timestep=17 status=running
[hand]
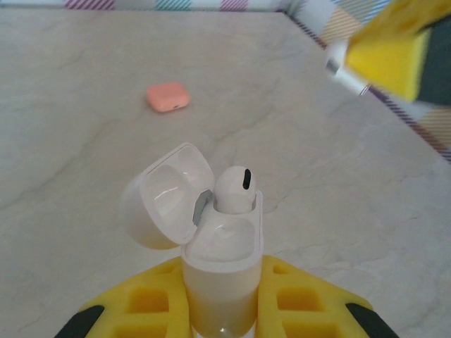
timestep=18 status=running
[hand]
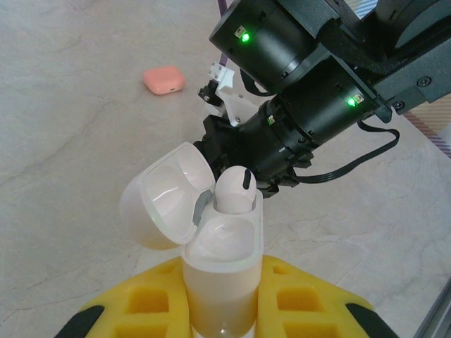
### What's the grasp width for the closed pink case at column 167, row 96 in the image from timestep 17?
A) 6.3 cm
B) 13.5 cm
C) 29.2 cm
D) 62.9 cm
A

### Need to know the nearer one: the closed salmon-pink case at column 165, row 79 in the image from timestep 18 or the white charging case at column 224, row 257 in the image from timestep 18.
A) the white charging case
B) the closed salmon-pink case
A

